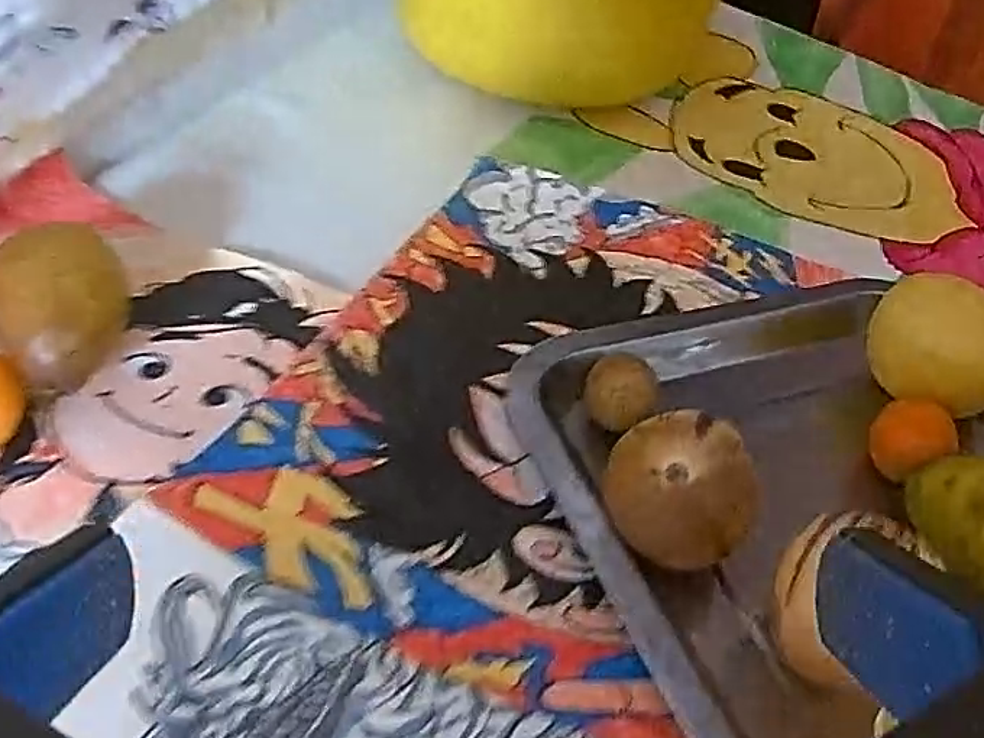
Does a tool sliding straight from the small orange fruit at (x=912, y=431) to the brown-green round fruit at (x=679, y=476) move toward the image's right edge?
Answer:
no
Suppose the small orange fruit at (x=912, y=431) leans over sideways onto the brown-green round fruit at (x=679, y=476). Which side of the small orange fruit at (x=912, y=431) should be propped, left or right, camera's view?
Answer:
left
